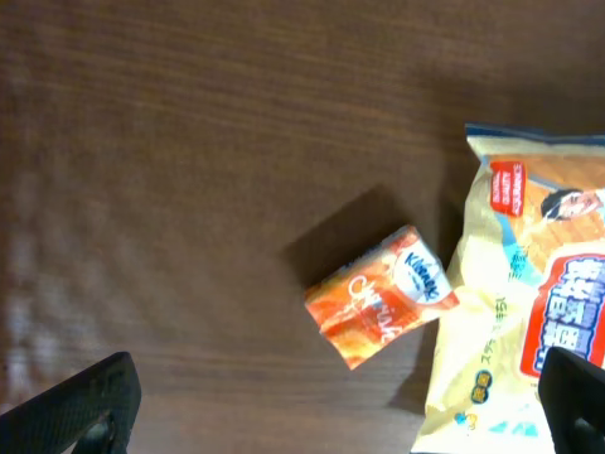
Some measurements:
How far should I advance the hand so its fingertips are level with the packet at column 558, row 266 (cm)?

Estimated 12.0 cm.

How much lateral travel brings the tool tip in line with the packet at column 558, row 266 (cm)?

It's 11.9 cm to the right.

